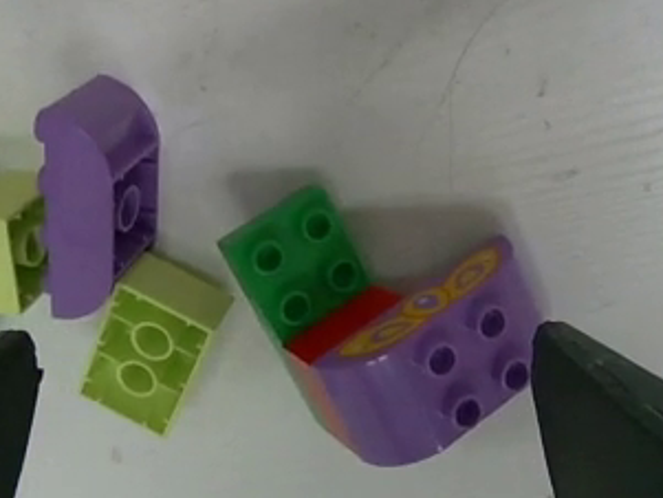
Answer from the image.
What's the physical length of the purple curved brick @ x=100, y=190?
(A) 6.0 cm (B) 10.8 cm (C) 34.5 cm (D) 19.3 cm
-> A
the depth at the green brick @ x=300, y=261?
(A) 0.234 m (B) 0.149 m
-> A
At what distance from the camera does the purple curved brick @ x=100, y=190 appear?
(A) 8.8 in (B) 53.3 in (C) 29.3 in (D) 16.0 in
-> A
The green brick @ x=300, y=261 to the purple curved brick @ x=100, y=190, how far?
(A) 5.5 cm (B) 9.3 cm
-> A
